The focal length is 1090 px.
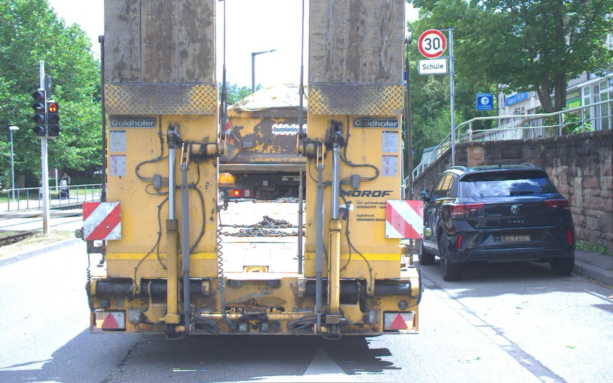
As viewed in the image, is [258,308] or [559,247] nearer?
[258,308]

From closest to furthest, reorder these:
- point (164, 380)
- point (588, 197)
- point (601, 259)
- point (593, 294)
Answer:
1. point (164, 380)
2. point (593, 294)
3. point (601, 259)
4. point (588, 197)

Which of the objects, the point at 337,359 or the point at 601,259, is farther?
the point at 601,259

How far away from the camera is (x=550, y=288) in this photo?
14.1 m

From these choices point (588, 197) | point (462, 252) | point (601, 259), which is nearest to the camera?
point (462, 252)

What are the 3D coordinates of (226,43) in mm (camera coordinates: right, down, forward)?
(-572, -1056, 8054)

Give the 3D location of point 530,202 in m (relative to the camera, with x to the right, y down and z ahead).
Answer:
(2.95, 0.19, 14.30)

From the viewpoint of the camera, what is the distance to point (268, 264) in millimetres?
8863

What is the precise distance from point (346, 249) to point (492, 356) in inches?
71.1

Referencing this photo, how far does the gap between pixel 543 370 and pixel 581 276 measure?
6820 mm

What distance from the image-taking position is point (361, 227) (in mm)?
8252

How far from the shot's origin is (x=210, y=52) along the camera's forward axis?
26.5ft

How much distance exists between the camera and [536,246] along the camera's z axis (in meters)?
14.4

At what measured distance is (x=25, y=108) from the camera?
64.8 m

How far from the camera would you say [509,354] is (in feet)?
30.3

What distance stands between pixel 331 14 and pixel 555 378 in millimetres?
3152

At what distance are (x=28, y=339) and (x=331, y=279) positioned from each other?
132 inches

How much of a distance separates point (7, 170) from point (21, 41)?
851 cm

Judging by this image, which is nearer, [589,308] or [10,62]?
[589,308]

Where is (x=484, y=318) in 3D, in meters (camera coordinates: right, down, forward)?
(1.87, 1.35, 11.40)

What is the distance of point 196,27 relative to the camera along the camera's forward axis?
26.4 ft

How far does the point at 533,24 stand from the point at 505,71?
1308 millimetres

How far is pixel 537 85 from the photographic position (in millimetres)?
25332
